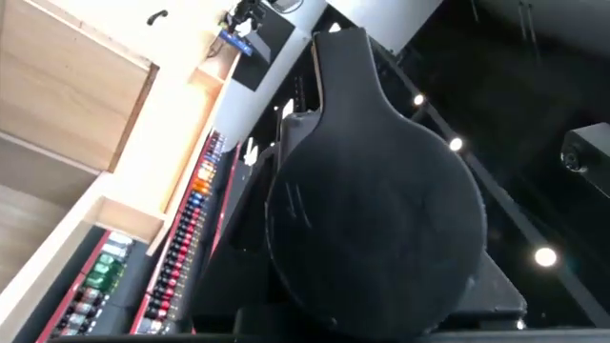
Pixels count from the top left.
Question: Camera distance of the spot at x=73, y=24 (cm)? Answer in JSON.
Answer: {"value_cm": 56.8}

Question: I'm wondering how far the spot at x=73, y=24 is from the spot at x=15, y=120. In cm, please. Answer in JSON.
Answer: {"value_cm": 26.9}

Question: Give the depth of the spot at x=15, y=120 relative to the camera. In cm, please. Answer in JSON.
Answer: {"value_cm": 65.7}

